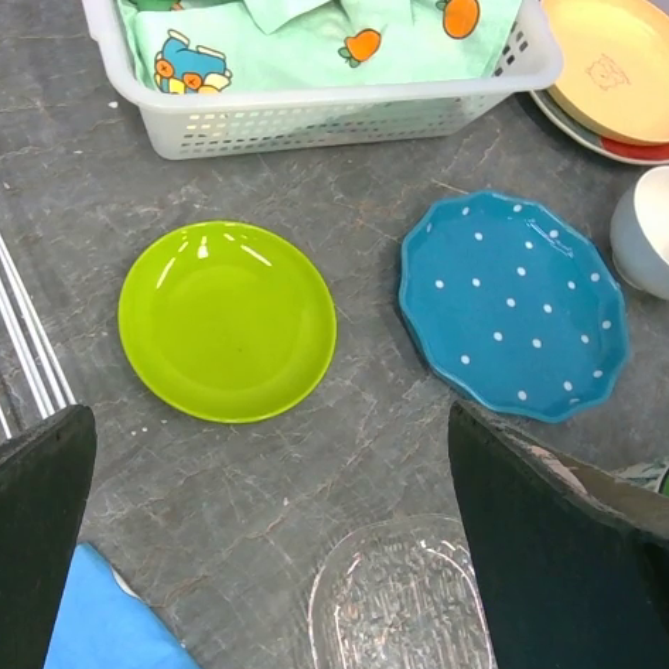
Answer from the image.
To come in line with the gripper, the blue dotted scalloped plate at pixel (511, 293) has to travel across the image to the left.
The lime-green plate at pixel (228, 326) is placed, relative to the blue dotted scalloped plate at pixel (511, 293), to the left in this shot.
